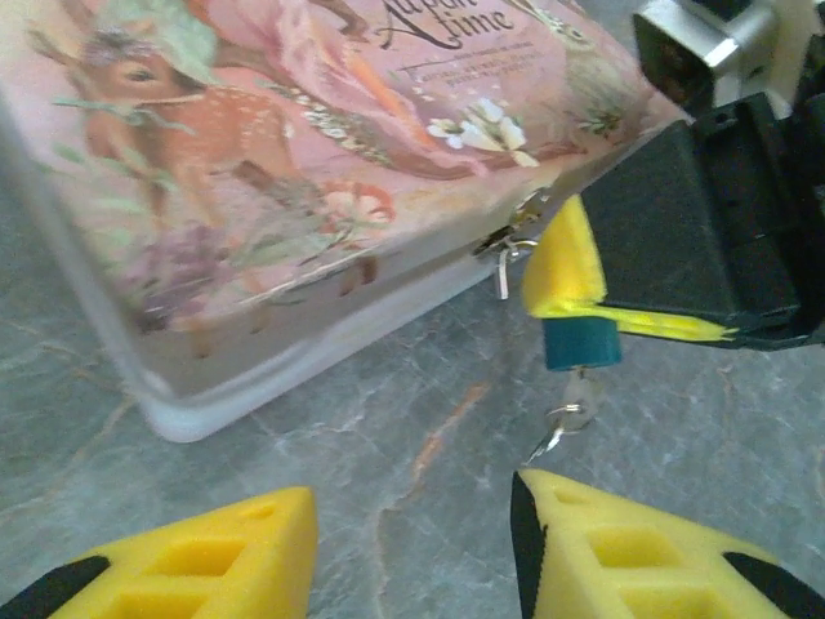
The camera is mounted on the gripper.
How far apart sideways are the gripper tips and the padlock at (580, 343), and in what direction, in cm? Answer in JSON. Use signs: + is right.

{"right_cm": 5.3}

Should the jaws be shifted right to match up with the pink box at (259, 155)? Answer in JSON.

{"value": false}

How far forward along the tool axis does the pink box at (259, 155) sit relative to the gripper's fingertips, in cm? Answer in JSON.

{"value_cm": 5.7}

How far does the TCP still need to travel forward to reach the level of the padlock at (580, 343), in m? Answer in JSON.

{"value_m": 0.072}

